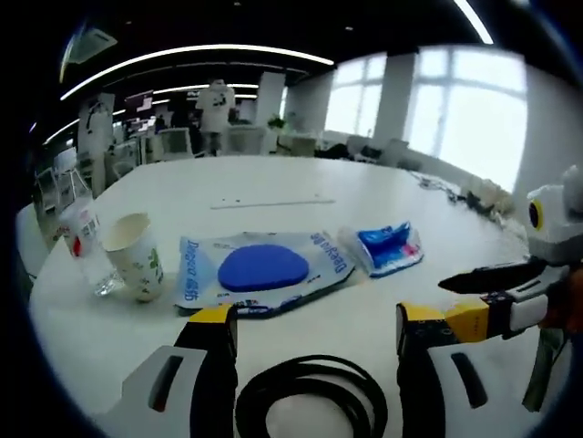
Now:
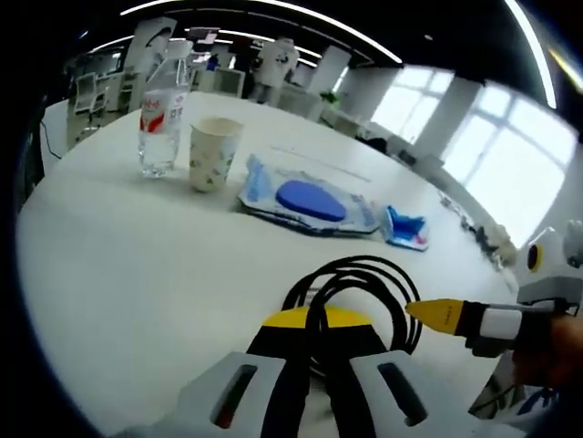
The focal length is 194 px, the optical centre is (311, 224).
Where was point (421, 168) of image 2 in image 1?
[388, 157]
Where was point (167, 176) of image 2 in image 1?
[114, 289]
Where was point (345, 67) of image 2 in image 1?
[284, 88]
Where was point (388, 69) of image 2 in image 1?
[324, 75]
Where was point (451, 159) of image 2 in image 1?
[413, 136]
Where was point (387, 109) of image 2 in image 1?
[336, 113]
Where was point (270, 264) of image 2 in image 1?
hidden
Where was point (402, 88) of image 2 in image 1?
[342, 88]
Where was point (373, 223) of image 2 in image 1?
[344, 266]
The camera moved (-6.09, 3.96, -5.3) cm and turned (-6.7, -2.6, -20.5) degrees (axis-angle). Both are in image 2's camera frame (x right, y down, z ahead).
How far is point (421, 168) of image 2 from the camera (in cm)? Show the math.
Same point in image 1: (388, 157)
Lens distortion: too large to triangulate
Depth ≈ 195.0 cm
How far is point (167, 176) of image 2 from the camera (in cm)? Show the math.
Same point in image 1: (114, 289)
Lens distortion: too large to triangulate
Depth ≈ 20.3 cm
